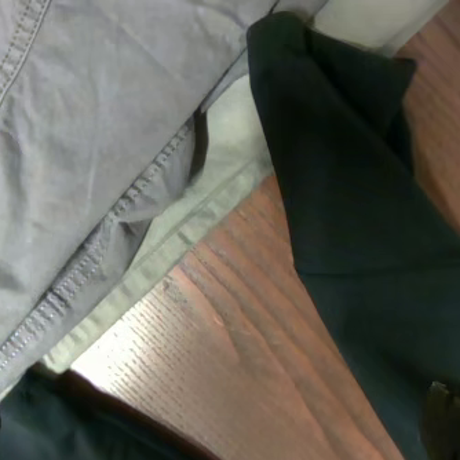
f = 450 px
How far in front of the tool tip does the black fabric at x=429, y=321 sit along the gripper's pointing direction, ignoring sideways offset? (in centimetres) A rough figure will do.
=> 13
sideways offset the black fabric at x=429, y=321 vs gripper
(in centimetres) A rough figure will do. Count right as positive.
=> +12
